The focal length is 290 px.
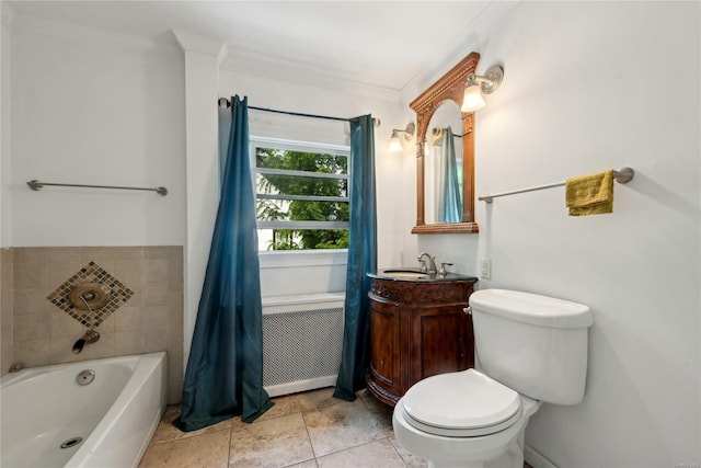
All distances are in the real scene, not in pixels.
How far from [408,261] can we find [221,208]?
4.79 feet

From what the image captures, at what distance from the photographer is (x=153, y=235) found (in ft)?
6.25

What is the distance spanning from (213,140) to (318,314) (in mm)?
1359

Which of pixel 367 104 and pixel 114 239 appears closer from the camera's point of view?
pixel 114 239

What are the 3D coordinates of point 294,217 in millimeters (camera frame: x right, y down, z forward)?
(-440, -128, 2287)

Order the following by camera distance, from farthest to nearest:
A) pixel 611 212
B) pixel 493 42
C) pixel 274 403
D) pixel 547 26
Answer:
pixel 274 403, pixel 493 42, pixel 547 26, pixel 611 212

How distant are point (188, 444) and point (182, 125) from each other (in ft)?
6.27

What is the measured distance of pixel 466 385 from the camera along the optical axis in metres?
1.26

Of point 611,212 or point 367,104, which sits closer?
point 611,212

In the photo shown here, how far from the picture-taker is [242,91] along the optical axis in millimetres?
2066

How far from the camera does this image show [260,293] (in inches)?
73.7

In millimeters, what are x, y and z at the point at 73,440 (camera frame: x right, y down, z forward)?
(-1461, 1088, 1549)

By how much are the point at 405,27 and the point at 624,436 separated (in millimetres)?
2179

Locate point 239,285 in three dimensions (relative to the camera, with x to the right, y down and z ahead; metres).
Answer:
(-0.70, 0.33, 1.85)

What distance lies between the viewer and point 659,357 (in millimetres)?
987

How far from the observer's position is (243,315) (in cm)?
184

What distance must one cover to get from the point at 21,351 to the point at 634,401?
298 cm

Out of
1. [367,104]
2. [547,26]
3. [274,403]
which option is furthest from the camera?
[367,104]

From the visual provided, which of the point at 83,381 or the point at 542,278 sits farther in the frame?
the point at 83,381

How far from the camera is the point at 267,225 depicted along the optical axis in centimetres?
219

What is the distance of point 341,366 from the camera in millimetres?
2047

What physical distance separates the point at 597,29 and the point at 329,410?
2.34 m

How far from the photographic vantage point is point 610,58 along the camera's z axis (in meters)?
1.11
